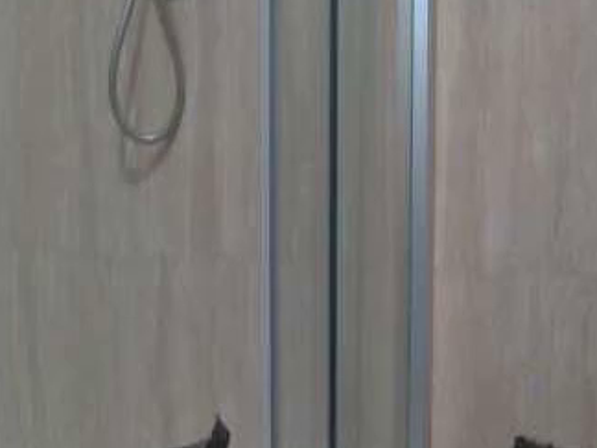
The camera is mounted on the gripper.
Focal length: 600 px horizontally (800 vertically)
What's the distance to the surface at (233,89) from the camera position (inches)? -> 40.0 inches
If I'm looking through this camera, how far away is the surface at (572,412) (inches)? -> 30.6 inches
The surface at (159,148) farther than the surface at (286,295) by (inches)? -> 24.6 inches
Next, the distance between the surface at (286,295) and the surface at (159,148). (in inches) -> 26.8 inches
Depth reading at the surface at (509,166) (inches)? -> 33.0 inches
